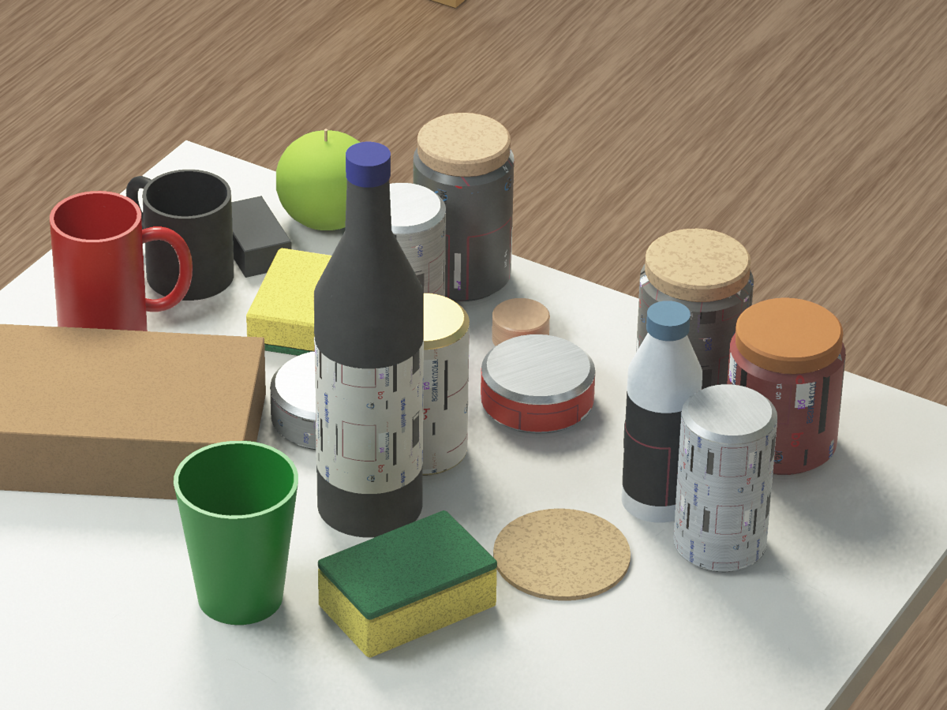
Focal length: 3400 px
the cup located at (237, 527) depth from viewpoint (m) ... 2.3
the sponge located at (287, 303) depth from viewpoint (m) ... 2.6
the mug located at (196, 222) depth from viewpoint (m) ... 2.6
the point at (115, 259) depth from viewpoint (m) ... 2.5
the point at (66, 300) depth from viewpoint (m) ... 2.6
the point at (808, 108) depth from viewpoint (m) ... 4.1
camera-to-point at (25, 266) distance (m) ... 3.8
